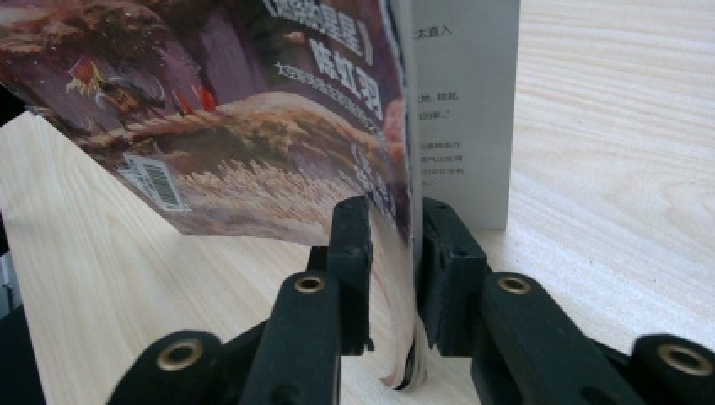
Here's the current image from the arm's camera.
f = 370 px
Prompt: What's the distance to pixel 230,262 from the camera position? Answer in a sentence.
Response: It's roughly 19.8 cm from the lens.

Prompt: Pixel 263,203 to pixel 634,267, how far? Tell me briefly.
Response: About 15.5 cm.

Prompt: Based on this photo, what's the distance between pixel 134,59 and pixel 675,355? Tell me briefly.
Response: ~13.3 cm

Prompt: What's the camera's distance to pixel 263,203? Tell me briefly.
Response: Around 17.0 cm.

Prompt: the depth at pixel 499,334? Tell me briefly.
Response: Around 6.2 cm.

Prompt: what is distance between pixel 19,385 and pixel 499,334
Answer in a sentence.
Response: That's roughly 24.8 cm.

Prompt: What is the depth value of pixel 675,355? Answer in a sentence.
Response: That's 5.5 cm.

